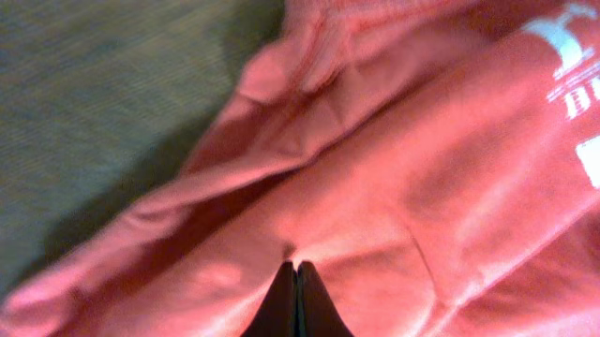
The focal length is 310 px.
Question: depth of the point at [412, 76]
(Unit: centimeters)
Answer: 8.7cm

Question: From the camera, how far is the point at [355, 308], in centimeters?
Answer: 11.1cm

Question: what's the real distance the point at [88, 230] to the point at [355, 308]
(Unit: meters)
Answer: 0.104m

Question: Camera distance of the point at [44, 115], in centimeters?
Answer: 9.9cm

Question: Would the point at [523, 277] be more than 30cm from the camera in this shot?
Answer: no

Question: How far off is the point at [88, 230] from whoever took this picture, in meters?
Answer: 0.114m

